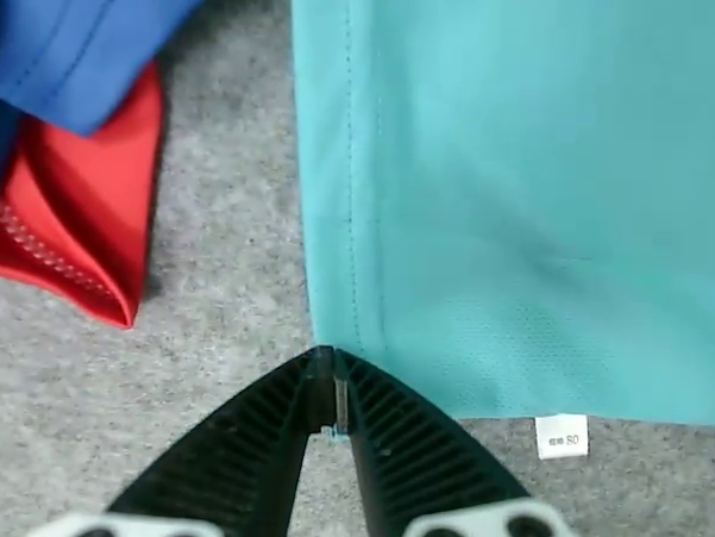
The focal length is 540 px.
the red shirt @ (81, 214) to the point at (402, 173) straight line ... 8cm
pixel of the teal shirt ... (521, 192)
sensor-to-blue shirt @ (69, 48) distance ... 11cm
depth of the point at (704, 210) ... 14cm
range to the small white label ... 17cm
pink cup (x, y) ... Not in the image
